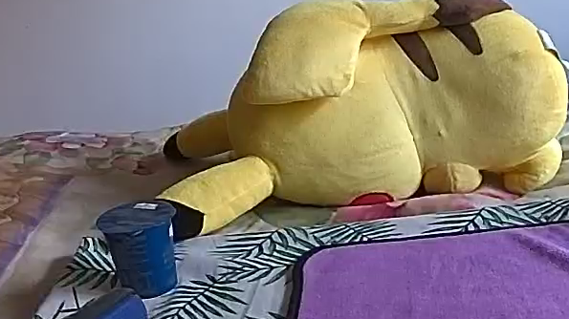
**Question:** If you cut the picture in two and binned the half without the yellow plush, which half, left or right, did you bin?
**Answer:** Left.

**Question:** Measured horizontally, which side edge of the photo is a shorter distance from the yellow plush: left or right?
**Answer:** Right.

